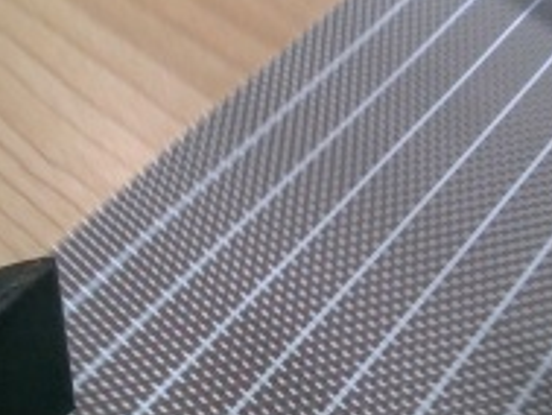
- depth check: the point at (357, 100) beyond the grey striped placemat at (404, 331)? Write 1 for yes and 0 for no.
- 1
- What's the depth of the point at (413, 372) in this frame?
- 11.6 cm
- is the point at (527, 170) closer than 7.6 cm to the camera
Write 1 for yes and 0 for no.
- 0
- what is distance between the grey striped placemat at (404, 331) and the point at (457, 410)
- 1.7 cm
